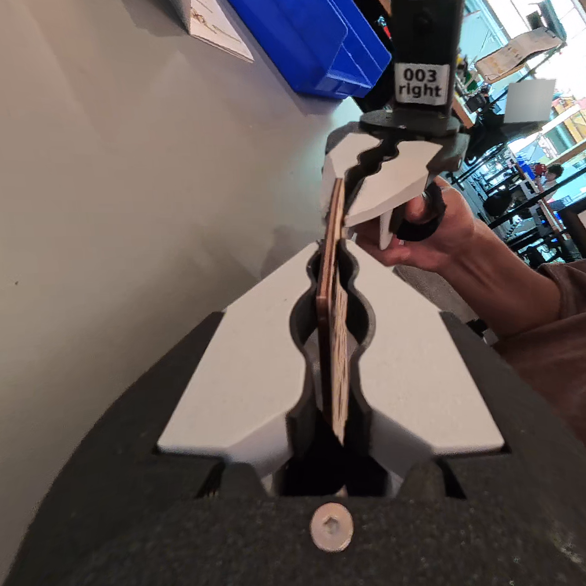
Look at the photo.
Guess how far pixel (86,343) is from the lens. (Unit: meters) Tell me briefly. Pixel (86,343) sits 0.167 m from the camera.
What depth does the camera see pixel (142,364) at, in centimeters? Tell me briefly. The estimated depth of pixel (142,364) from the camera is 17.8 cm.
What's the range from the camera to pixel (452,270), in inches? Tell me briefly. Measured from the camera, pixel (452,270) is 13.1 in away.
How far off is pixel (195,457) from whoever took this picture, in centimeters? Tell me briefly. The z-distance from the camera to pixel (195,457) is 6.7 cm.
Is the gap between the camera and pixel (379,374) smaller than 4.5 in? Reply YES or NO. YES
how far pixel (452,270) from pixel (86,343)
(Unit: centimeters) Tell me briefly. Pixel (86,343) lies at a distance from pixel (452,270) of about 29.9 cm.
